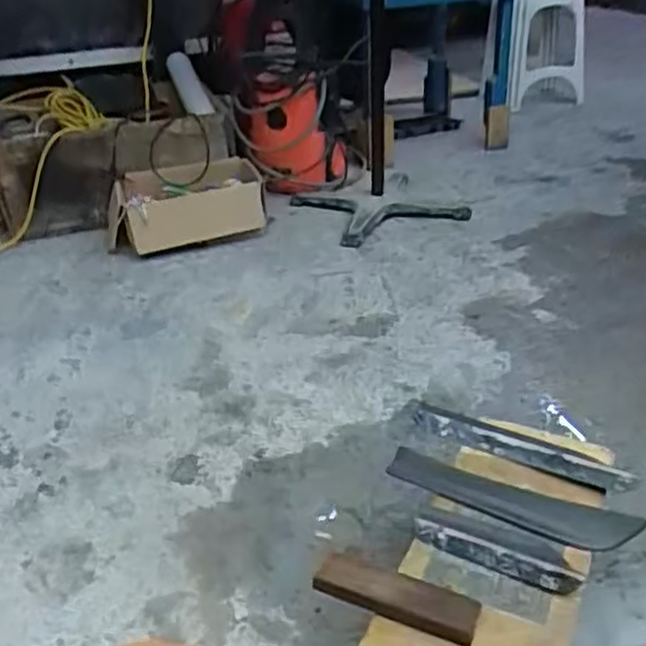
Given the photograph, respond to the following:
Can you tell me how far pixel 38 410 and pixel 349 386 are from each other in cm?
56.9

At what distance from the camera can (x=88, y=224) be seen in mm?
1940

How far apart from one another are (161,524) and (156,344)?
1.656ft

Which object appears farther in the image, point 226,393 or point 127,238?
point 127,238

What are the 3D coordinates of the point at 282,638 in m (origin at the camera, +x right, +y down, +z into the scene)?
(-0.050, 0.389, 0.912)

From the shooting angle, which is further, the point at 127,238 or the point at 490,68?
the point at 490,68

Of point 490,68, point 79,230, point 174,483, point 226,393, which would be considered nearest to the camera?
point 174,483

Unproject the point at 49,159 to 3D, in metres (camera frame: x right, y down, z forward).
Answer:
(-0.721, -0.432, 1.936)

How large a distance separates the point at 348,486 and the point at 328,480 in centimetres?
3.5

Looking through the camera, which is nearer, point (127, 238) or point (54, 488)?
point (54, 488)

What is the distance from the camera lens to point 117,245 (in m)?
1.87

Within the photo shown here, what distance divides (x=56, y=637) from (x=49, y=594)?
2.86 inches

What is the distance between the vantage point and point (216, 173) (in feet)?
6.71

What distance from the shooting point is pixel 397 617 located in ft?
2.31

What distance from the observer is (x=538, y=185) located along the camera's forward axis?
2.05m

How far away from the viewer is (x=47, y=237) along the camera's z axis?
1936mm

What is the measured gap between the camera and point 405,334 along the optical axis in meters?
1.49

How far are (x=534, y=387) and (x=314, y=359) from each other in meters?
0.42

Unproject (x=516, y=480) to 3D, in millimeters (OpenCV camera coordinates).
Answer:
(227, 184, 859)

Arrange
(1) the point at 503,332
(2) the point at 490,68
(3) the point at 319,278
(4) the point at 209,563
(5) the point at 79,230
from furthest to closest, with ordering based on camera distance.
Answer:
(2) the point at 490,68
(5) the point at 79,230
(3) the point at 319,278
(1) the point at 503,332
(4) the point at 209,563

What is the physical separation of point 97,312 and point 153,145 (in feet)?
1.94

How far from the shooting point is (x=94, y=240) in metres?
1.90

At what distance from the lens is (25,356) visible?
1485 mm
